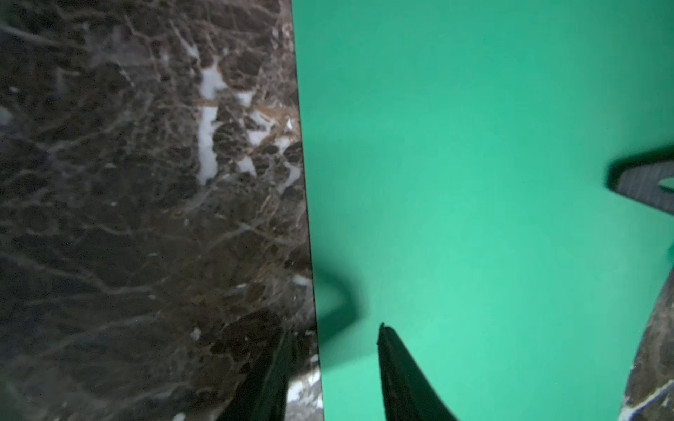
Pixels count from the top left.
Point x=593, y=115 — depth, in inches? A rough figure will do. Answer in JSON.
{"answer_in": 5}
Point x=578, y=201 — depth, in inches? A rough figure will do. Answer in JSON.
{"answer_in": 5}
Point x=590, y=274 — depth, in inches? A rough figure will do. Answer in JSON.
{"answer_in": 6}
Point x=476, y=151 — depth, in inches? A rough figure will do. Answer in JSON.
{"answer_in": 5}
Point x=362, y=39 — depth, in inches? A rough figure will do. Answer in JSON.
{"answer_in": 4}
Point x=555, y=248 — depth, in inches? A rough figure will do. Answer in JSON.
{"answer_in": 5}
